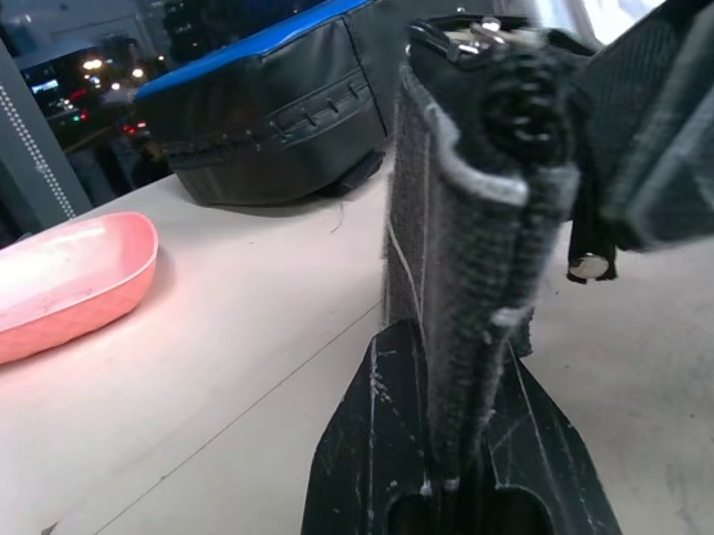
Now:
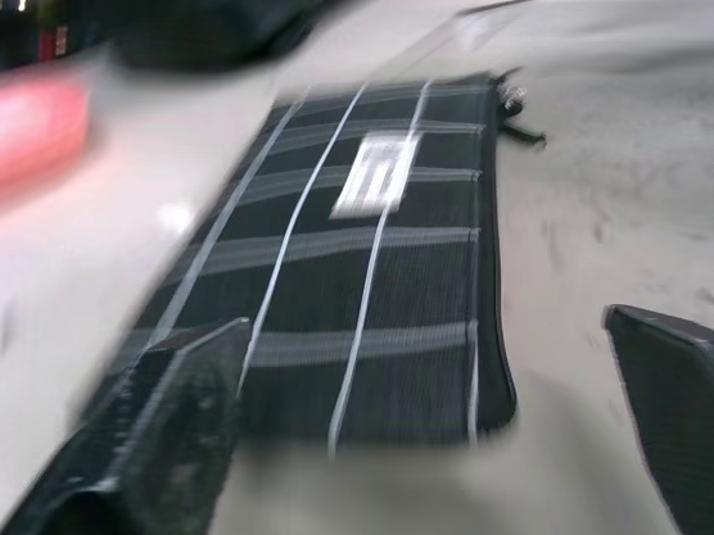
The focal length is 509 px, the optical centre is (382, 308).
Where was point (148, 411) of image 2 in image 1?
on the gripper
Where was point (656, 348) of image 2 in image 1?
on the gripper
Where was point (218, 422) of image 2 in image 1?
on the gripper
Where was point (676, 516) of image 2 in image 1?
on the gripper
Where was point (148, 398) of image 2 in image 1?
on the gripper
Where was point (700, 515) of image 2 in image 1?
on the gripper
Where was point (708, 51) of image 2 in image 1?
out of view
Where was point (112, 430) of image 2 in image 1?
on the gripper
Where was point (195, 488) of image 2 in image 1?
on the gripper
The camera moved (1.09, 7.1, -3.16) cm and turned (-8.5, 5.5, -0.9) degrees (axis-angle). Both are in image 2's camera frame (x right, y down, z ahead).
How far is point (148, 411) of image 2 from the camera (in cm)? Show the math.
Match in image 1: it moves with the camera, so can't triangulate
Depth ≈ 6.2 cm
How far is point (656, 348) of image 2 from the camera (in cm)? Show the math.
Match in image 1: it moves with the camera, so can't triangulate
Depth ≈ 8.2 cm
